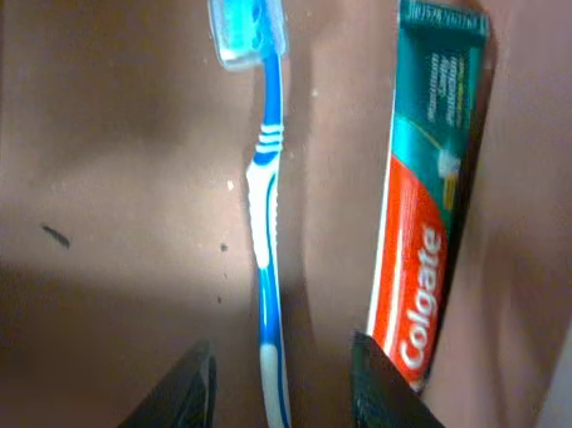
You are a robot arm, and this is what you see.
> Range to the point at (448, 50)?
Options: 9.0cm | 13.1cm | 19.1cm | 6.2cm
13.1cm
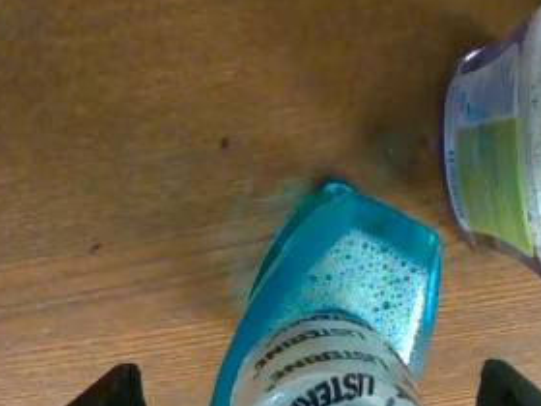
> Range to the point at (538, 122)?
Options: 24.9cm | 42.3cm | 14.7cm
14.7cm
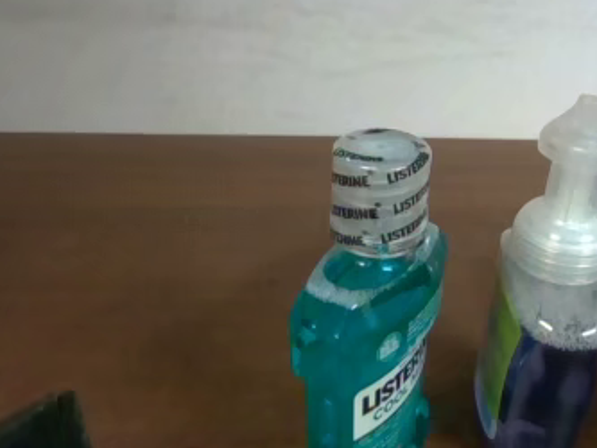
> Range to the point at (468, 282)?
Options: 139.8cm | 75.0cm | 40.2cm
40.2cm
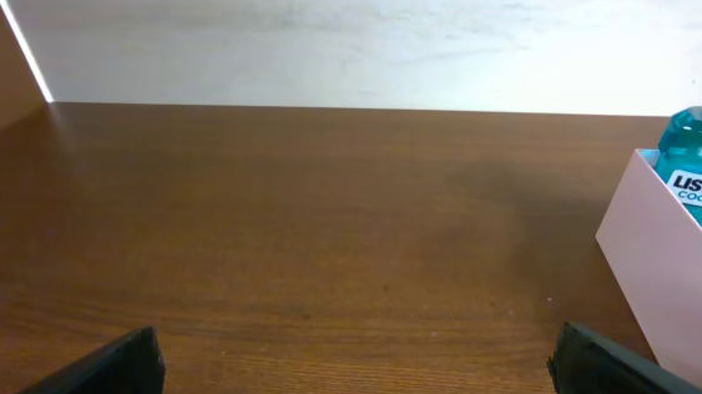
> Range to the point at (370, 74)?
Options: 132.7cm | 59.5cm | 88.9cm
59.5cm
